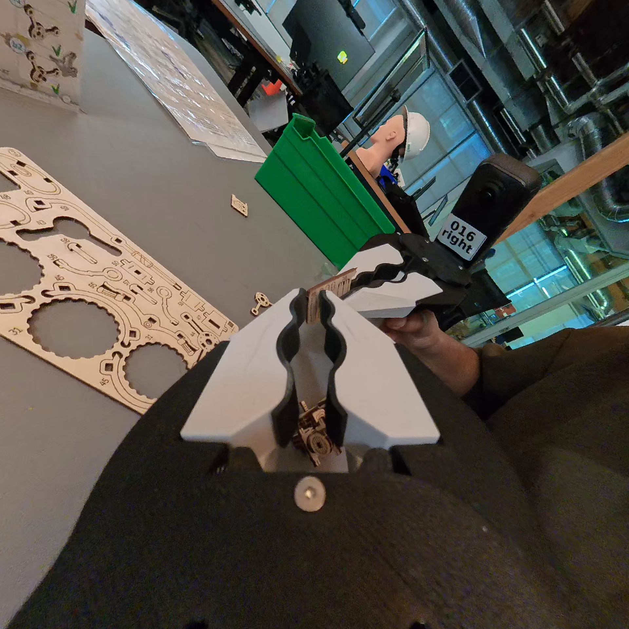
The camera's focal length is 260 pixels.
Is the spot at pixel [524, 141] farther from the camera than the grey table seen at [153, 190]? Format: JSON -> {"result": true}
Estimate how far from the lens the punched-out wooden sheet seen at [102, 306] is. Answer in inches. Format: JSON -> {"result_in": 5.6}
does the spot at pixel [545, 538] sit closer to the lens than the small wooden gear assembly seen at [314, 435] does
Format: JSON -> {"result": false}
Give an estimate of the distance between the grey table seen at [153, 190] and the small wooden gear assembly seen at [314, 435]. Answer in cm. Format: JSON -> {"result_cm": 23.2}
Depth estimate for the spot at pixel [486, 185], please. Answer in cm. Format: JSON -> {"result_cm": 20.1}
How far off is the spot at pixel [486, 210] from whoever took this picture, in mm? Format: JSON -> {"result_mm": 210}
